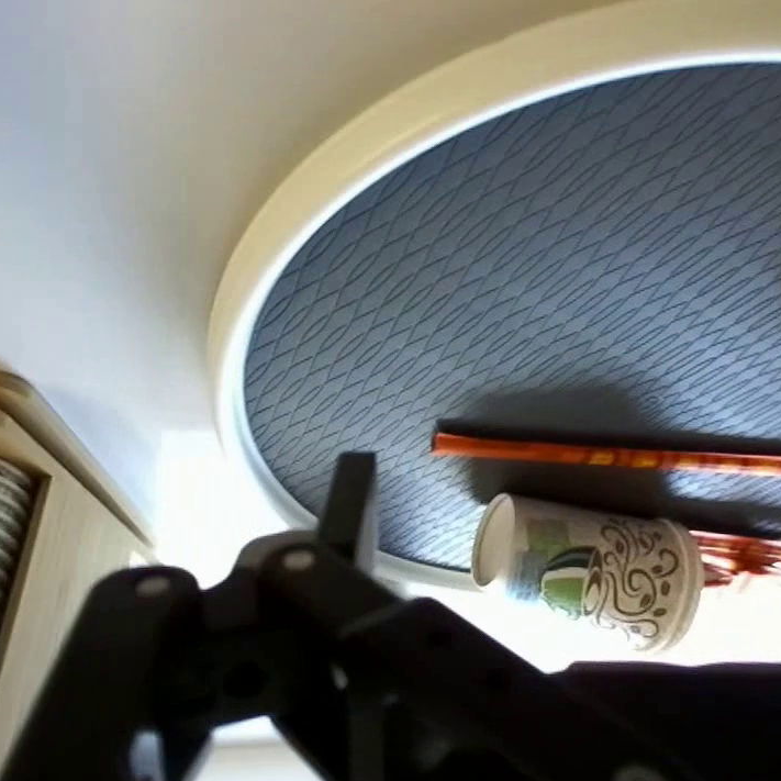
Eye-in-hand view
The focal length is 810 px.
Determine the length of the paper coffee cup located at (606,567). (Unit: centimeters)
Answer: 13.9 centimeters
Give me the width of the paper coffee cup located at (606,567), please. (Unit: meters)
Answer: 0.068 meters
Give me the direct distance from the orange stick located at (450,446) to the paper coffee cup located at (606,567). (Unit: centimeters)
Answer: 11.9 centimeters
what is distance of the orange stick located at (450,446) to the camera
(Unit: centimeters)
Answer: 45.4 centimeters
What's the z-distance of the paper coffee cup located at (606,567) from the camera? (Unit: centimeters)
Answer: 47.5 centimeters
